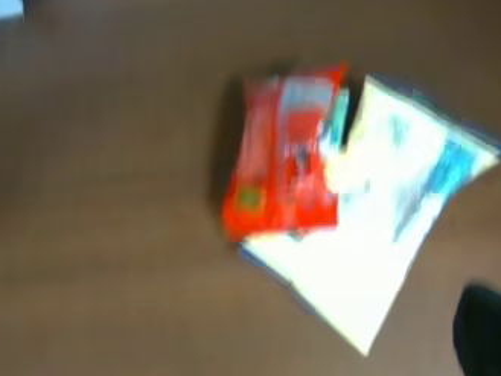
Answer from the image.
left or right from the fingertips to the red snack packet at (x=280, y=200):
right
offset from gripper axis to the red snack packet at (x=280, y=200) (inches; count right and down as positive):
(2, 6)
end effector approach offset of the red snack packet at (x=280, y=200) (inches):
11
